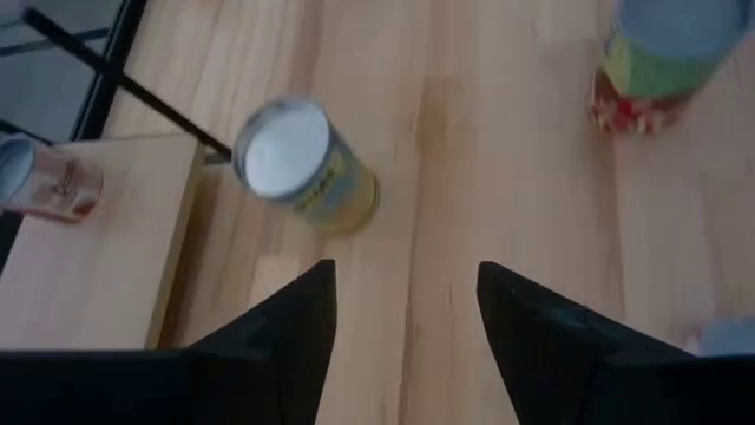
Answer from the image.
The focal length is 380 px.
Operator: how far in front of the tool tip is the yellow-labelled can @ (302,158), along the approach
Use inches. Reply in plain English.
Robot: Along where the gripper points, the separation between its tips and the yellow-labelled can @ (302,158) is 5.2 in.
Operator: the move, not forward, that aims the claw at the yellow-labelled can @ (302,158)? Use inches. Reply in plain English.
Robot: To center the yellow-labelled can @ (302,158) on the tool axis, the gripper moves 2.3 in to the left and 0.4 in up.
